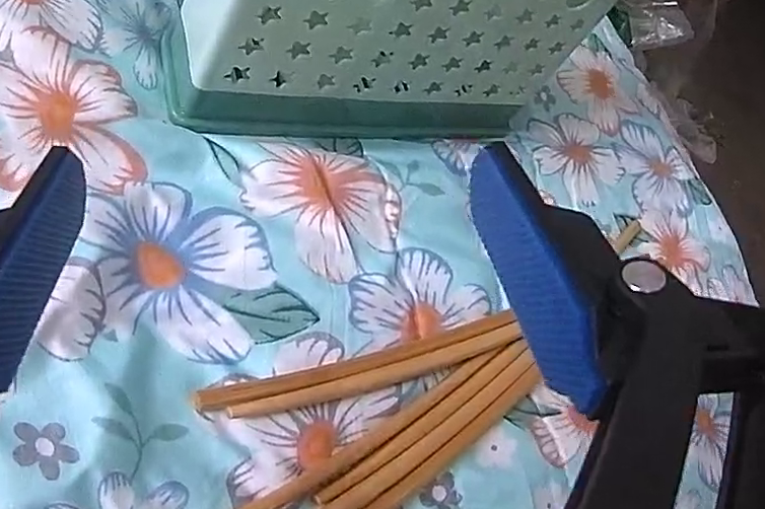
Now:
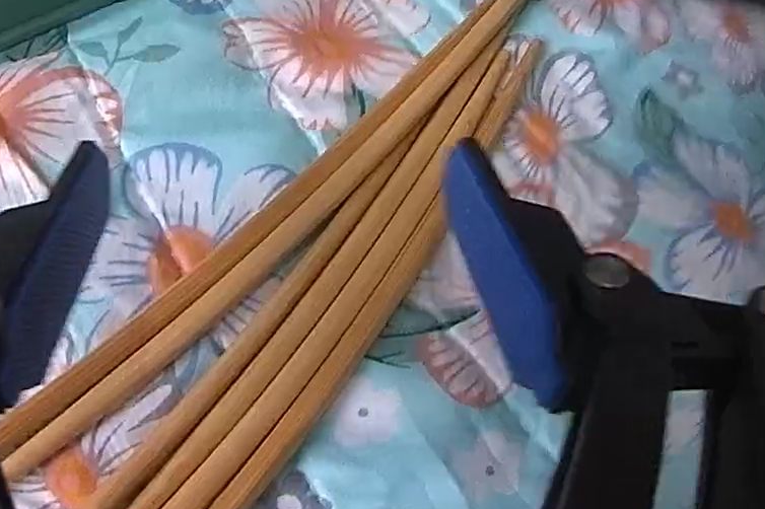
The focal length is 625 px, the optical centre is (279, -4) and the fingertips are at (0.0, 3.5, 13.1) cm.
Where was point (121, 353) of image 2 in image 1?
[375, 369]
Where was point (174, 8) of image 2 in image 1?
[441, 163]
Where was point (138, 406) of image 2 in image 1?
[372, 403]
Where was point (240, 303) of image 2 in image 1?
[448, 366]
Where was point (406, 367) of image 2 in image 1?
[522, 429]
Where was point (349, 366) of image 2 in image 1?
[494, 420]
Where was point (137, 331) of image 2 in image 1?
[384, 357]
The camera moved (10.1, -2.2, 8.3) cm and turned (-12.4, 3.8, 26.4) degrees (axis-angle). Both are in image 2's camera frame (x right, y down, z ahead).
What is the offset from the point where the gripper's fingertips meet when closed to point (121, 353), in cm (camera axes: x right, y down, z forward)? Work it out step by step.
Match in image 1: (375, 369)
Lens distortion: too large to triangulate
Depth by eye: about 12.5 cm
Right of the camera: about -3.7 cm
Down from the camera: about 8.3 cm
Offset = (right, down, depth) - fingertips = (-3.7, 8.3, 12.5) - (0.0, 3.5, 13.1) = (-3.7, 4.8, -0.6) cm
Would the fingertips close on that exact spot? no
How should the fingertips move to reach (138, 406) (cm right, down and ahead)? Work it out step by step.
Match in image 1: (372, 403)
Lens distortion: too large to triangulate
Depth by eye: about 11.8 cm
Right of the camera: about -3.2 cm
Down from the camera: about 9.4 cm
Offset = (right, down, depth) - fingertips = (-3.2, 9.4, 11.8) - (0.0, 3.5, 13.1) = (-3.2, 5.9, -1.3) cm
Would the fingertips close on that exact spot? no
